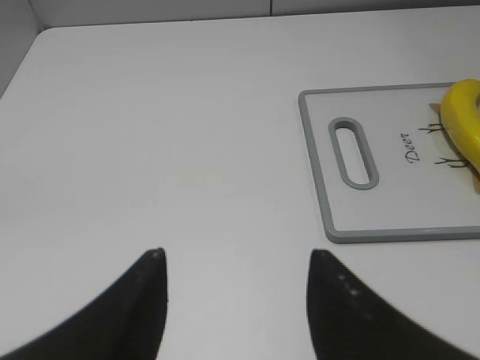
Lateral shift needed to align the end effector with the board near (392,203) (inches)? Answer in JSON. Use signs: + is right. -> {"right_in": 6.4}
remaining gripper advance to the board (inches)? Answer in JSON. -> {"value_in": 10.3}
